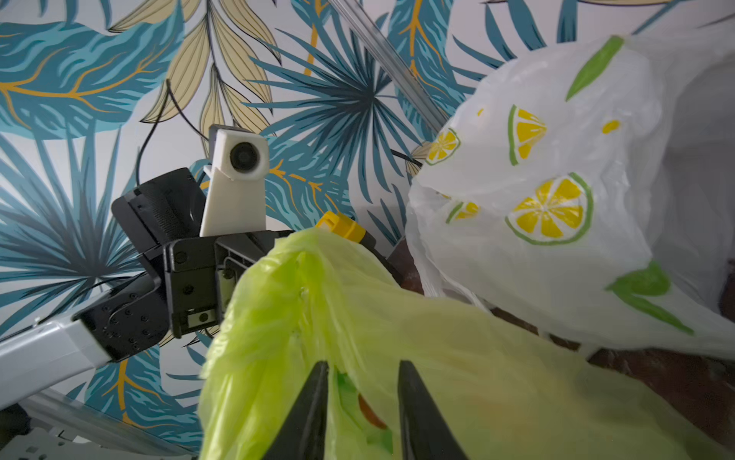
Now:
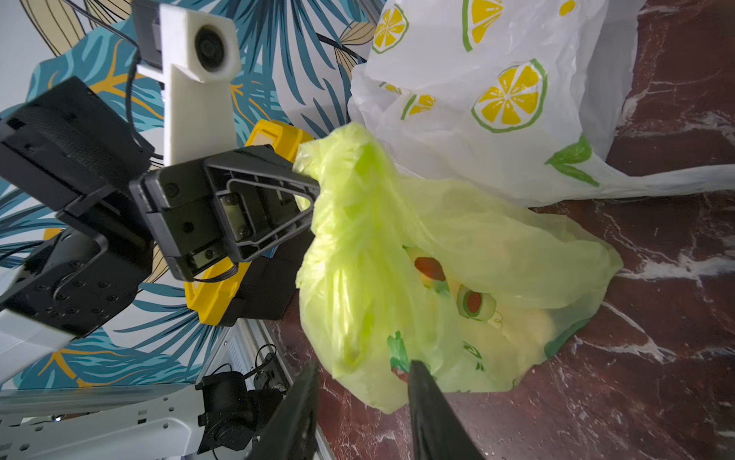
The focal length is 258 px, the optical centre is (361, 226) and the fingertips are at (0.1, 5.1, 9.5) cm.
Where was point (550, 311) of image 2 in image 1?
out of view
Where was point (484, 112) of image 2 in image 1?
[519, 222]
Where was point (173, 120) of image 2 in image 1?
[209, 204]
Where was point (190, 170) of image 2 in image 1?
[205, 243]
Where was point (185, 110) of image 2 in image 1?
[219, 198]
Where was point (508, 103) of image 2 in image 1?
[546, 215]
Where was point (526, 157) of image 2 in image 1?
[580, 278]
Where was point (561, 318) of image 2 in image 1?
out of view
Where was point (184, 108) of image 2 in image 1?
[219, 197]
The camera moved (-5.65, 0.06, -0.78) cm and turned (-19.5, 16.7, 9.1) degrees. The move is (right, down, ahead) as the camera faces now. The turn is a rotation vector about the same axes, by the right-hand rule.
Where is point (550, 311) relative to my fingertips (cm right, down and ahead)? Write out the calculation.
In image 1: out of view, so can't triangulate
Estimated depth ≈ 20.6 cm
Right of the camera ≈ 15.1 cm
Down from the camera ≈ 6.3 cm
Offset = (right, down, depth) - fingertips = (15.1, 6.3, 20.6) - (0.1, 5.1, 9.5) = (15.0, 1.2, 11.1) cm
Would the fingertips close on that exact spot? no
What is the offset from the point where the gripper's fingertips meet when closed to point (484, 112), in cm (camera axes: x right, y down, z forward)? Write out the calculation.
In image 1: (519, 222)
Lens distortion: small
Without the rotation = (519, 222) rotated by (19.5, -16.7, -9.1) degrees = (427, 117)
Shift in x = 427 - 484 = -57 px
Pixels from centre = 427 - 361 = 66 px
Depth = (focal length × move right - pixels from centre × move ahead) / shift = (258 × (-5.65) - 66 × (-0.78)) / (-57) = (-1457.7 - (-51.48)) / (-57) = -1406.22 / (-57) = 24.7 cm
Right of the camera ≈ 11.8 cm
Down from the camera ≈ -10.1 cm
Offset = (right, down, depth) - fingertips = (11.8, -10.1, 24.7) - (0.1, 5.1, 9.5) = (11.7, -15.2, 15.2) cm
Would the fingertips close on that exact spot? no
